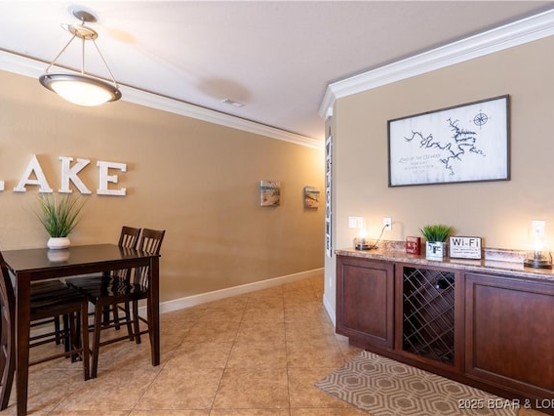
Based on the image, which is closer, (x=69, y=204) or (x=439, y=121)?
(x=439, y=121)

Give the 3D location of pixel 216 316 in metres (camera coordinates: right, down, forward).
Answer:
(-0.70, 1.25, 3.38)

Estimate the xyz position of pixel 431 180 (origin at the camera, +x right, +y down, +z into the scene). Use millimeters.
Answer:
(1299, -233, 2412)

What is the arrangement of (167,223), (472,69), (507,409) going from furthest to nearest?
(167,223) > (472,69) > (507,409)

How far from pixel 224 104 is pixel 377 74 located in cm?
187

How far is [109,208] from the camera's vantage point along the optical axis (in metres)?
3.15

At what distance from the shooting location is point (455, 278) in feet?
6.59

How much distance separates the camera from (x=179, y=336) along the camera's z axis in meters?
2.88

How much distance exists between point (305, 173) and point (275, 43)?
3015mm

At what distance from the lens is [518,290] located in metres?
1.75

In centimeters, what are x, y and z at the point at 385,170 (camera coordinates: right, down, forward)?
(102, -35, 270)

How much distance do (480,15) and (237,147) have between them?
3.05 meters

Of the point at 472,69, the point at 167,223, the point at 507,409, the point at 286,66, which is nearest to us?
the point at 507,409

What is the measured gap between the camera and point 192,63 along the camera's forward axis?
104 inches

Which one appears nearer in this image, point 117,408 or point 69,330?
point 117,408

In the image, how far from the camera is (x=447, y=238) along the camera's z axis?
2298 mm

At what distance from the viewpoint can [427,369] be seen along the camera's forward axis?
7.13ft

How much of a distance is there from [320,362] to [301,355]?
18 centimetres

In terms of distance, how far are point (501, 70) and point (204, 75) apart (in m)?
2.50

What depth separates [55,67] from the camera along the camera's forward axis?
2768 mm

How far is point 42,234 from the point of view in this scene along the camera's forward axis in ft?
9.01

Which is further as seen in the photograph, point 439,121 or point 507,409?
point 439,121

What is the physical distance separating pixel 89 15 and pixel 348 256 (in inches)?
102
